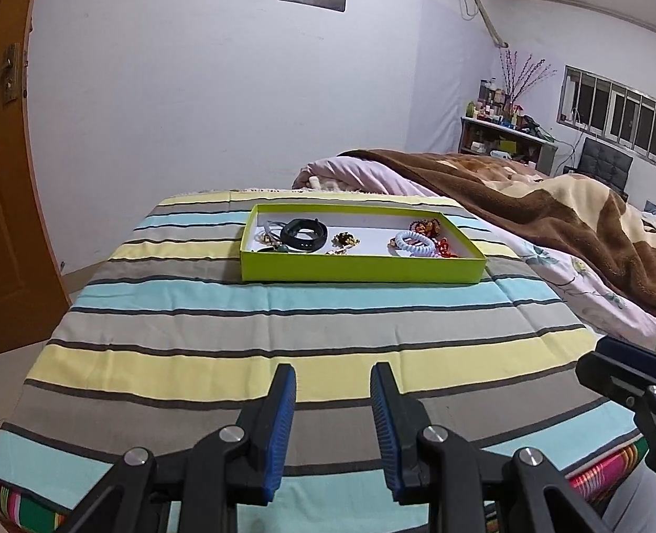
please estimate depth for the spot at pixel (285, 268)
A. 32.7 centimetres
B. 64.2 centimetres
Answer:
A
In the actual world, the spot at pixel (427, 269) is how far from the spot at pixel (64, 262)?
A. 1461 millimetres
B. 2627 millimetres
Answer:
A
